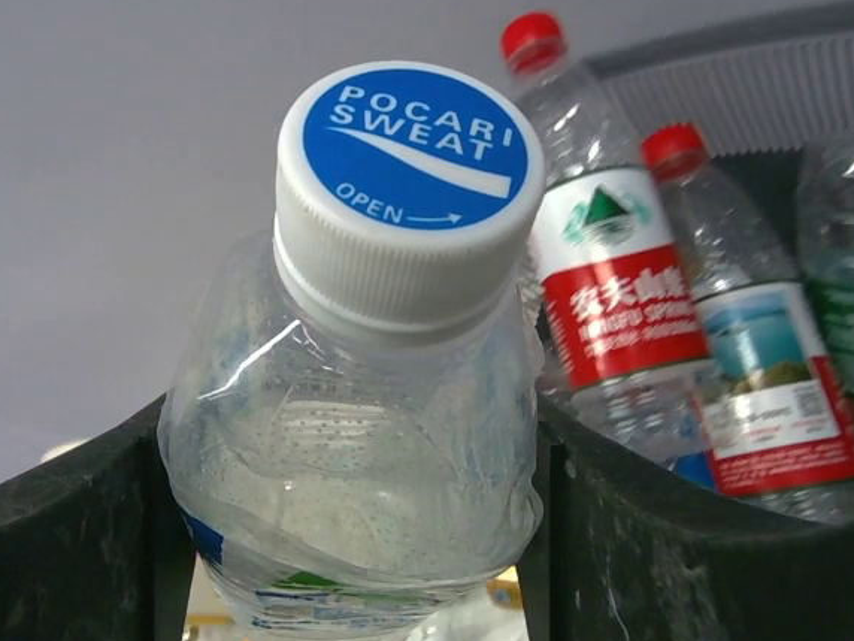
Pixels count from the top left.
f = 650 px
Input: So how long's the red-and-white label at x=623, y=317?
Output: Roughly 0.087 metres.
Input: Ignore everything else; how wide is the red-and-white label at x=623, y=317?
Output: I'd estimate 0.058 metres.
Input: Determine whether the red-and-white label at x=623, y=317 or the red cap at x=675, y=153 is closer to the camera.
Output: The red-and-white label is closer.
